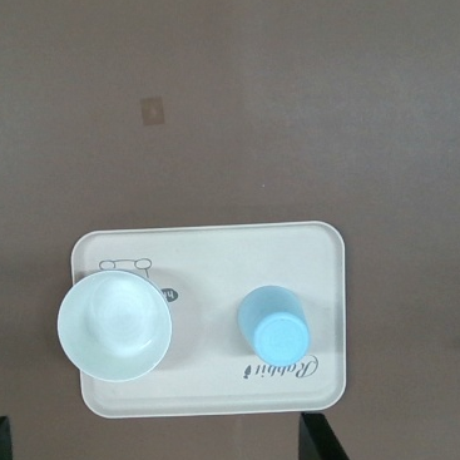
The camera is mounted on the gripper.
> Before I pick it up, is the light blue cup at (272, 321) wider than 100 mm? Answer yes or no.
No
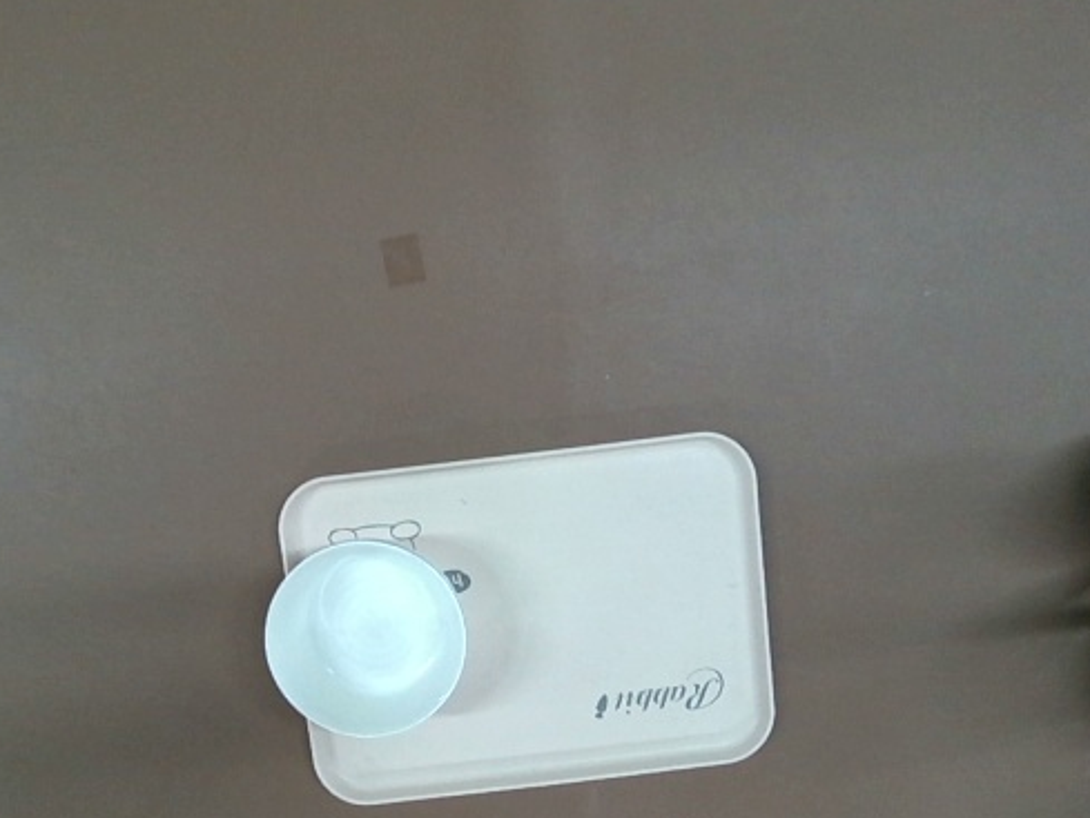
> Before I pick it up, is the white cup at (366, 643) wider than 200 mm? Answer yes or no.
No
